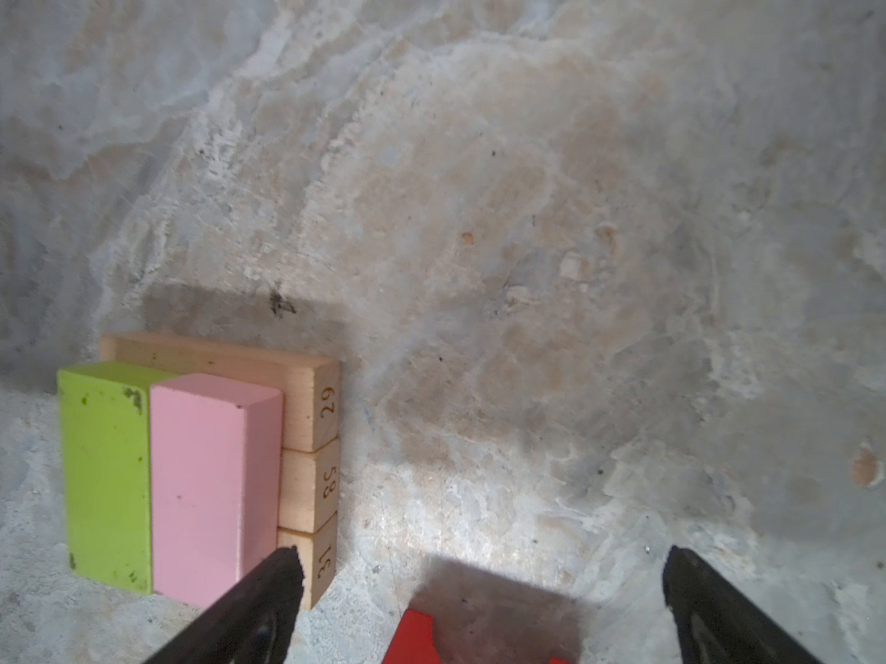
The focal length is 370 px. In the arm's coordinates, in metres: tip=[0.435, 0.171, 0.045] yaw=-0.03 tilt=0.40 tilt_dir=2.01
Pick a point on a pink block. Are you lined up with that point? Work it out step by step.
Pink block: pixel (216, 418)
Going straight down, the gripper lands at: (492, 514)
Gap right in the image ≈ -0.070 m
Gap up in the image ≈ 0.034 m
Image right, in the arm's axes = (cos(yaw), sin(yaw)) = (cos(-0.03), sin(-0.03)) = (1.000, -0.030)
Image up, in the arm's axes = (-sin(yaw), cos(yaw)) = (0.030, 1.000)
Move = gap right × image right + gap up × image up = -0.070 × (1.000, -0.030) + 0.034 × (0.030, 1.000) = (-0.069, 0.036) m
Target = tip + move = (0.435, 0.171) + (-0.069, 0.036) = (0.366, 0.207) m
Distance to move = √((-0.069)² + 0.036²) = 0.078 m
Lined up (within 0.02 m)? 0.078 ≥ 0.02, so no
